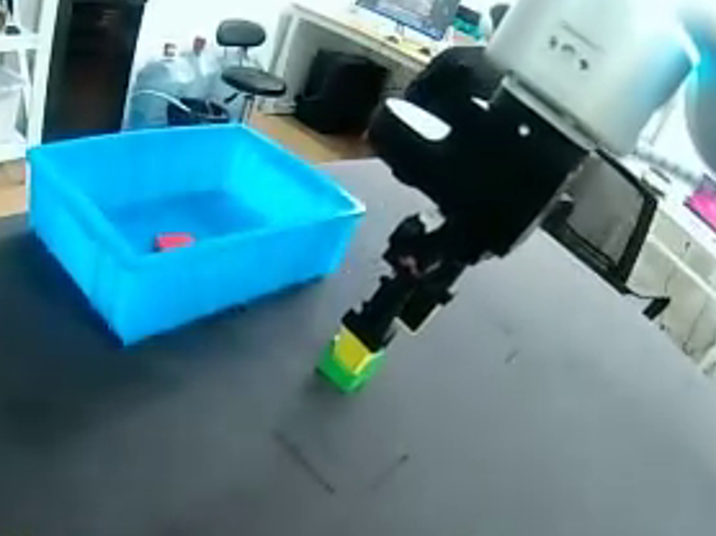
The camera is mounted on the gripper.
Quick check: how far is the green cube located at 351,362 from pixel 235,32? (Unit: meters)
Close to 2.284 m.

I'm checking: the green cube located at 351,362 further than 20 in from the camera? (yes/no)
No

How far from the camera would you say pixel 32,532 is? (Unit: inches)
The camera is 7.9 in from pixel 32,532.

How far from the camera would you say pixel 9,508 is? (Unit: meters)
Close to 0.203 m.

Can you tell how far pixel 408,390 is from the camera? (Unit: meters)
It's roughly 0.397 m from the lens.

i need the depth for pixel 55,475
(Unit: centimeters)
23.0 cm, roughly.

